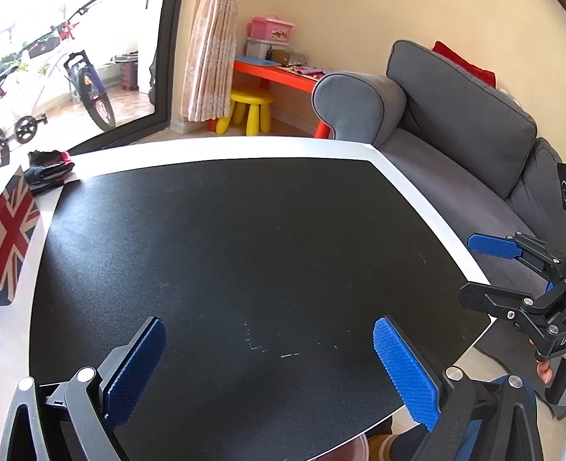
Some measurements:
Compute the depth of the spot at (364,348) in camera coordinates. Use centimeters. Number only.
24.1
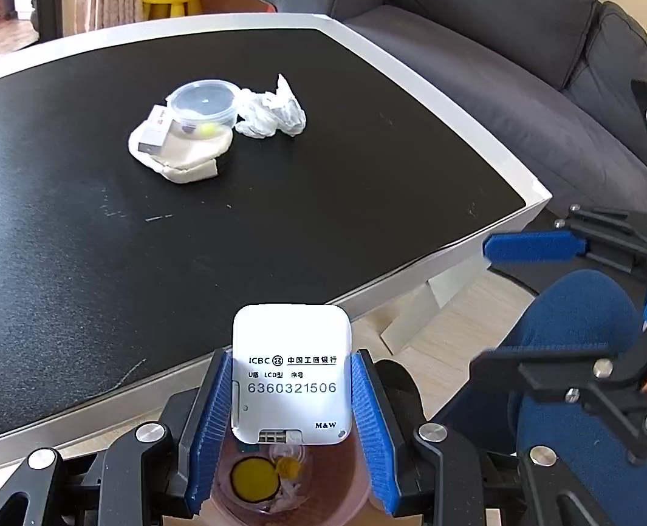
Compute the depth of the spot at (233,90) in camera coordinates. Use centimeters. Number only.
27.4
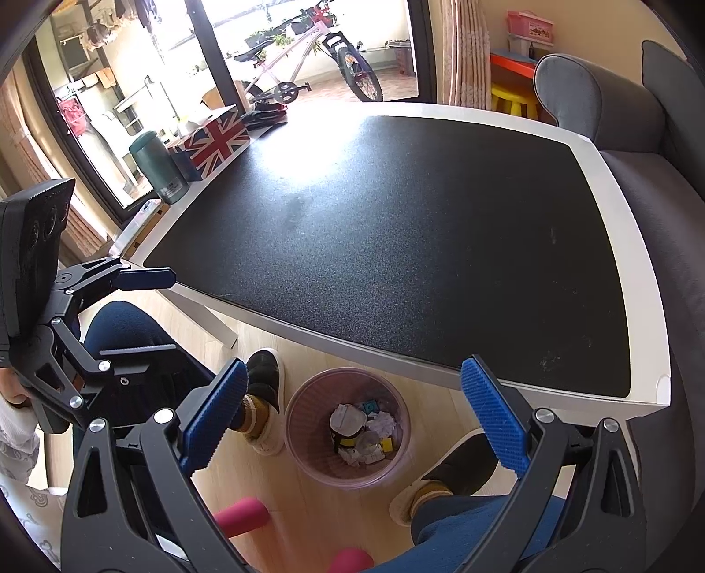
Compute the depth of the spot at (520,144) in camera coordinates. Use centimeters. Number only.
33.9
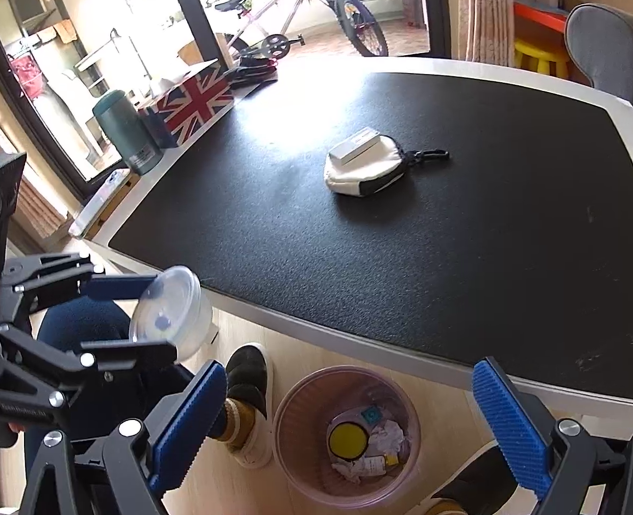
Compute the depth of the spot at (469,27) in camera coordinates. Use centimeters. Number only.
95.0
